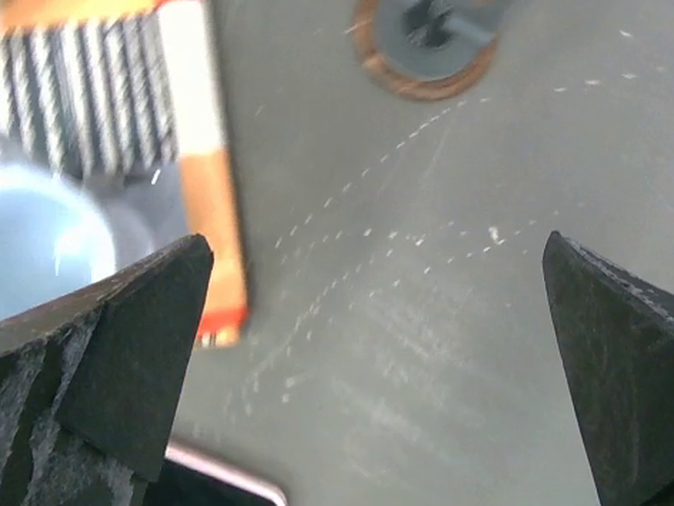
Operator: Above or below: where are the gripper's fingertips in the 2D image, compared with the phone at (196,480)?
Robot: In the 2D image, the gripper's fingertips are above the phone at (196,480).
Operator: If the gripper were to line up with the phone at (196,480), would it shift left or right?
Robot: From what I can see, left.
